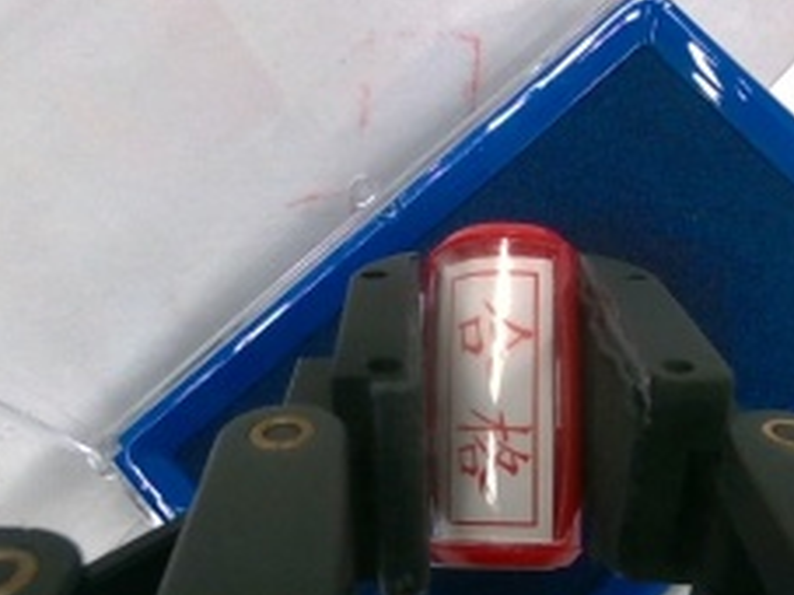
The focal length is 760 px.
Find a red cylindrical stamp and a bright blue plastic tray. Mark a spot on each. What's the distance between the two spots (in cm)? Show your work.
Red cylindrical stamp: pixel (501, 264), depth: about 10.7 cm
Bright blue plastic tray: pixel (641, 152), depth: about 13.9 cm
Gap in the image plane: about 3.8 cm
Depth gap = 13.9 - 10.7 = 3.2 cm
Total distance = sqrt(gap in the image plane^2 + depth gap^2) = sqrt(3.8^2 + 3.2^2) = 5.0 cm
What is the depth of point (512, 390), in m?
0.10
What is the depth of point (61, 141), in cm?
16.1
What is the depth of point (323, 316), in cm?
13.7
